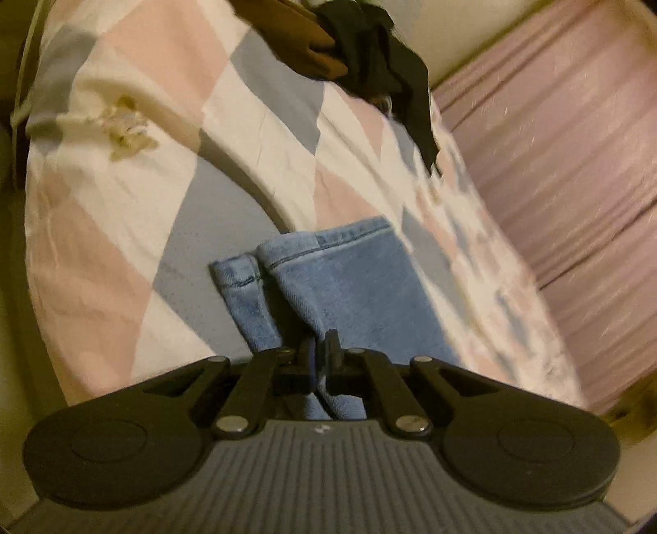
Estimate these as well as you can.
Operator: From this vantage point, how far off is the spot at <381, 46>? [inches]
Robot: About 14.4 inches.
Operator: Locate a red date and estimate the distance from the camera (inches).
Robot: There isn't a red date in this view.
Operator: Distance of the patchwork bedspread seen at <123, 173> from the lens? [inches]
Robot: Somewhere near 5.4 inches.
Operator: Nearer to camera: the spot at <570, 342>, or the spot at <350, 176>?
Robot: It's the spot at <350, 176>.
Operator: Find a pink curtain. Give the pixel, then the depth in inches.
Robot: <575, 185>, 54.0 inches
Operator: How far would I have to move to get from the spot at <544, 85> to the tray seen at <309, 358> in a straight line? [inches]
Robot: I don't see any tray in this image.
